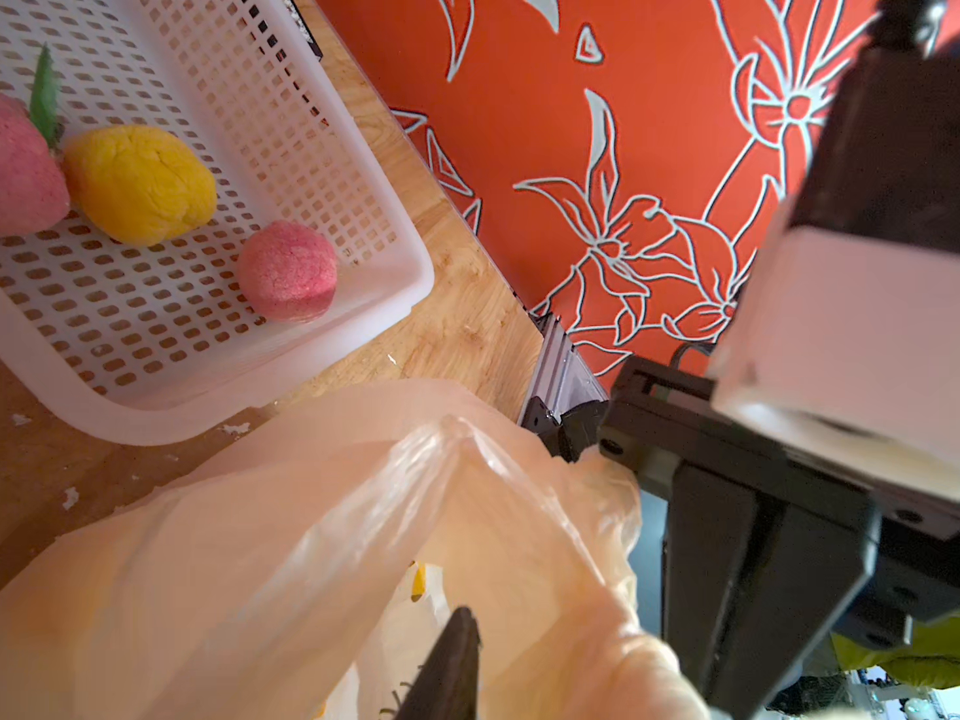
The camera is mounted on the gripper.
- Is the yellow fruit rightward of where the gripper currently is? Write 1 for yes and 0 for no.
= 0
- Should the end effector go left or right so it's aligned with the white basket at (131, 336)?
= left
- With 17 centimeters more along my pointing direction, would I still be short of the yellow fruit? Write 1 for yes and 0 for no.
= 1
